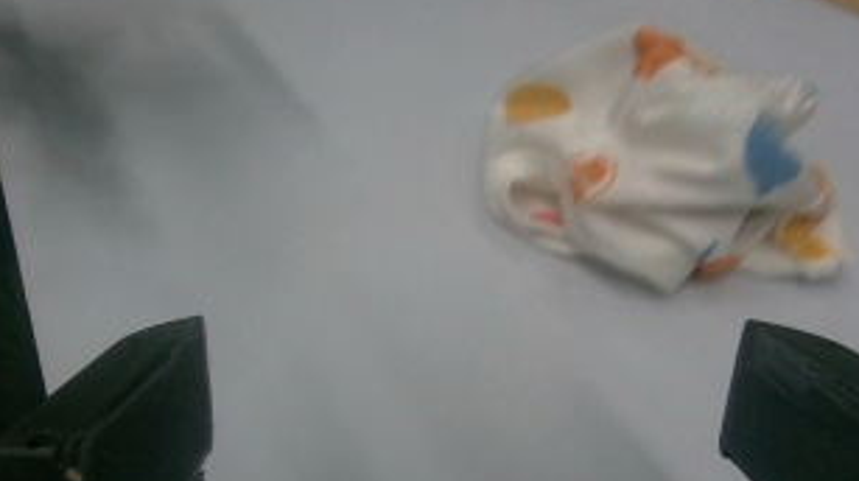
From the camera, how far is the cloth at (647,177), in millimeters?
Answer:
209 millimeters
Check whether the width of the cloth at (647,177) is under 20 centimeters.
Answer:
yes
